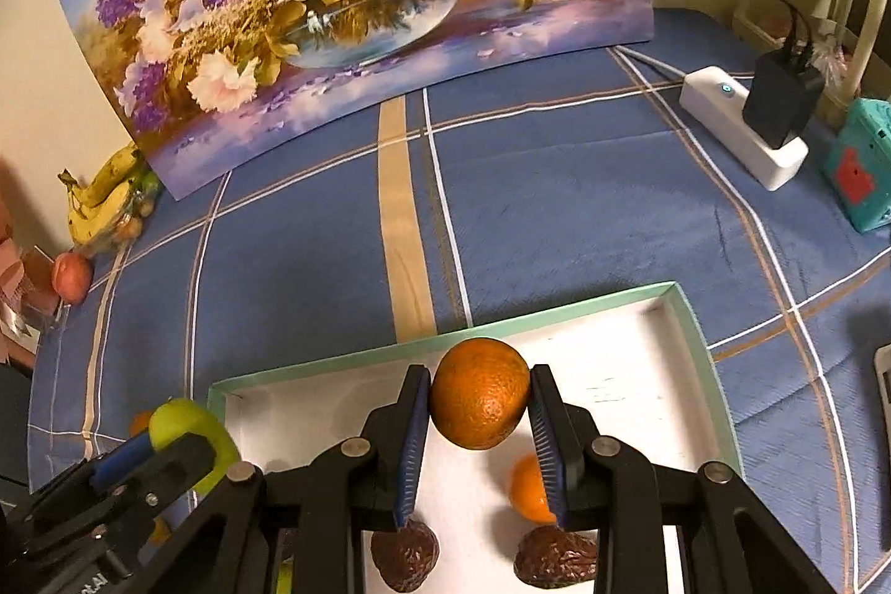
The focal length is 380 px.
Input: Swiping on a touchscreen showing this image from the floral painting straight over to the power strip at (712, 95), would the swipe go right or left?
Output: right
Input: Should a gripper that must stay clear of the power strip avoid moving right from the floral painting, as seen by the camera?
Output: yes
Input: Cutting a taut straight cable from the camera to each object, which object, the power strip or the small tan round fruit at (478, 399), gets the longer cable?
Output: the power strip
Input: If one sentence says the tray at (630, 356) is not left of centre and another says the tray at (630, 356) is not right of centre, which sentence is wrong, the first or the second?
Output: the second
